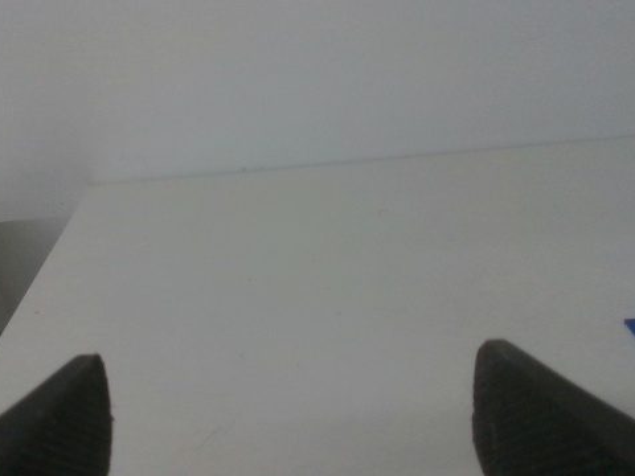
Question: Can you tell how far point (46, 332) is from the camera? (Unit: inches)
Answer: 16 inches

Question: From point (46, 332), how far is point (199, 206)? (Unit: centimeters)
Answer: 20 centimeters

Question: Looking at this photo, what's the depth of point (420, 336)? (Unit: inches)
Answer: 15 inches

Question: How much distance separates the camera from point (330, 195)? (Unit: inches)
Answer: 22 inches

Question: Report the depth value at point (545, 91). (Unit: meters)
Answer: 0.61 meters

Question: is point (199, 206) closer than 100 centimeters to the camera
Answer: yes

